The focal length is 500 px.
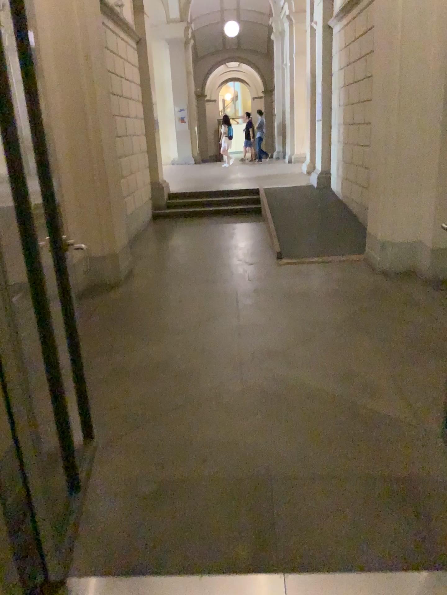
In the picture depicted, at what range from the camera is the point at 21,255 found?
1.57 m

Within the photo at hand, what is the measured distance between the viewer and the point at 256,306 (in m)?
4.27

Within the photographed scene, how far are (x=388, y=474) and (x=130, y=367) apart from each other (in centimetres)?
180

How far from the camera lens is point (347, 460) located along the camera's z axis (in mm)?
2248

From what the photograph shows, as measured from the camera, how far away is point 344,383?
2916 mm

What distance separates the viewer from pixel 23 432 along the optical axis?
158cm

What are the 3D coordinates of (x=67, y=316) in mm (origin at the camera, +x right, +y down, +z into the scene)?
(-654, 106, 2090)

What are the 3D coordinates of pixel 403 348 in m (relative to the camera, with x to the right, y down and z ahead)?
(1.21, 0.39, 3.31)

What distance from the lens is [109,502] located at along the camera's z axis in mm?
2086

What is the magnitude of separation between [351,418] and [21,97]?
209cm

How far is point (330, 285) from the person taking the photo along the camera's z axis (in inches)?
183

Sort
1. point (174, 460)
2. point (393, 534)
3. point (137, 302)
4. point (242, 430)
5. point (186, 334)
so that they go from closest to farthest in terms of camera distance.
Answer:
point (393, 534)
point (174, 460)
point (242, 430)
point (186, 334)
point (137, 302)

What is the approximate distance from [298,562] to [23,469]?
3.24 ft

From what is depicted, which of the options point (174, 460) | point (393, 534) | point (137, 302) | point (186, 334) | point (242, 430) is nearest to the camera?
point (393, 534)

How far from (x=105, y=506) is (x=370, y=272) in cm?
367

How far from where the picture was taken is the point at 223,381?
306 centimetres

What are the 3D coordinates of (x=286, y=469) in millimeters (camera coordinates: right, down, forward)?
(285, 798, 2209)

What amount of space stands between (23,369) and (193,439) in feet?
3.68

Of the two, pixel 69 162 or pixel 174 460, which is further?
pixel 69 162

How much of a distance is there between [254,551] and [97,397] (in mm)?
1446

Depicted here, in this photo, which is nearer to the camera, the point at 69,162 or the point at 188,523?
the point at 188,523

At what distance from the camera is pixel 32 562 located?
5.61ft

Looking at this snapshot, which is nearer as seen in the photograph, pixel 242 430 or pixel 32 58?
pixel 32 58
